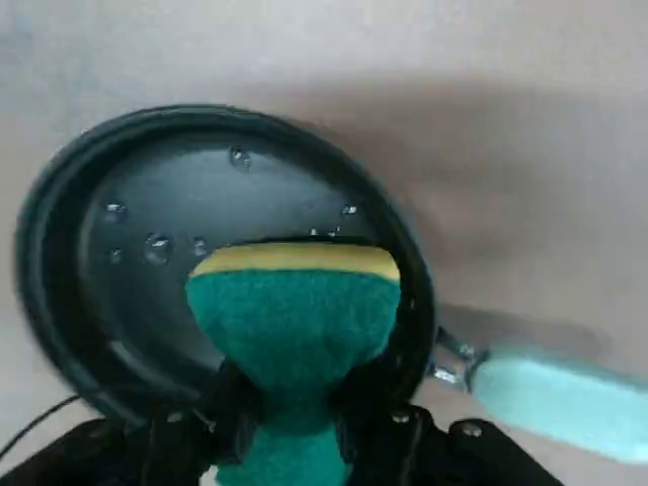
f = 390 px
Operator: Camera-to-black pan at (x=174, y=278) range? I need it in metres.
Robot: 0.174 m
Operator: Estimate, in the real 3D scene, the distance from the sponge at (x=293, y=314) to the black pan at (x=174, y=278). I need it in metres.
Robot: 0.078 m
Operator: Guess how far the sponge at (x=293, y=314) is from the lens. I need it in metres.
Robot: 0.121 m
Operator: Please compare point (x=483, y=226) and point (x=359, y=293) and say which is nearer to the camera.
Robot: point (x=359, y=293)
